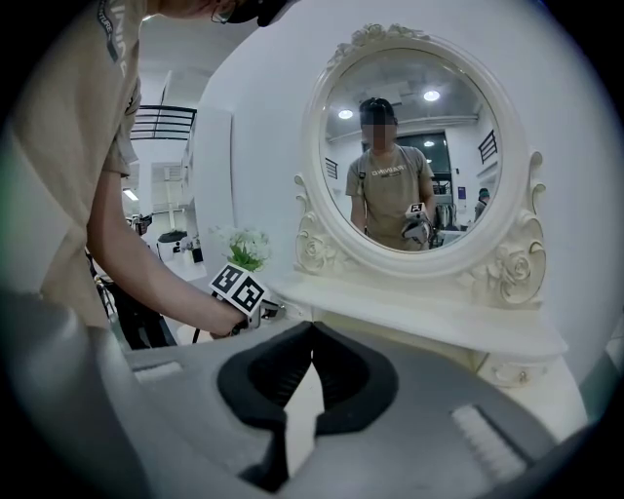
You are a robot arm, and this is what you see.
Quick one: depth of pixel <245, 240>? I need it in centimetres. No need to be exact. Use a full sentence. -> The z-distance from the camera to pixel <245, 240> is 36 cm.
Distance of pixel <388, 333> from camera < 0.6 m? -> yes
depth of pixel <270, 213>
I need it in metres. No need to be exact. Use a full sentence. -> The depth of pixel <270, 213> is 0.65 m.
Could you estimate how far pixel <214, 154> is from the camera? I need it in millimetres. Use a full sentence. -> Looking through the camera, pixel <214, 154> is about 792 mm away.
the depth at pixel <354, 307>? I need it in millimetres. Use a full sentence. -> Pixel <354, 307> has a depth from the camera of 300 mm.
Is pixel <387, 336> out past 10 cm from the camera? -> yes
